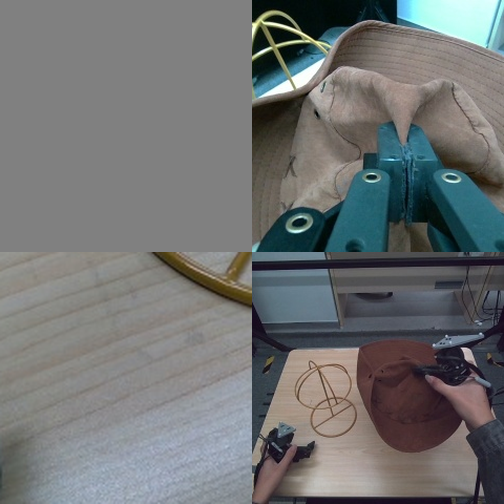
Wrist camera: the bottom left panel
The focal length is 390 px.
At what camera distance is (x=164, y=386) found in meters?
0.113

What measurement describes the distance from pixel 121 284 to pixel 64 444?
0.187ft

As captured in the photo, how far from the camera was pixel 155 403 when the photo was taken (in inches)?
4.34

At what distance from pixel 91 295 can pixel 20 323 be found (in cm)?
2.5

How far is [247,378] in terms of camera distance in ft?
0.368

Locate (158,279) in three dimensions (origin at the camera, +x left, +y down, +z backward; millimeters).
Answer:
(-11, -33, -130)

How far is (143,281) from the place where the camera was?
0.130m

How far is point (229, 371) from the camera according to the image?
0.114m

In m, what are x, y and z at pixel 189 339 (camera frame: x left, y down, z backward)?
(-0.020, -0.012, -0.119)

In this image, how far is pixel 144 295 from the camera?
12.8 cm

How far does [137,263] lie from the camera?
0.134 meters

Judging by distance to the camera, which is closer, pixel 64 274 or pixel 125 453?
pixel 125 453

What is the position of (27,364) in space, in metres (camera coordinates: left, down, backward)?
(0.030, -0.004, -0.118)

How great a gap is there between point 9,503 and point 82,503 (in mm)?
18

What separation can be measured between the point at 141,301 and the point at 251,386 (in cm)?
4.5

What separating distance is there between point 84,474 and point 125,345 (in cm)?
4.1

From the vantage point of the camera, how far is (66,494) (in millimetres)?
101

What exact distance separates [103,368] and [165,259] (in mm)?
45

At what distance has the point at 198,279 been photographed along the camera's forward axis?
0.127m
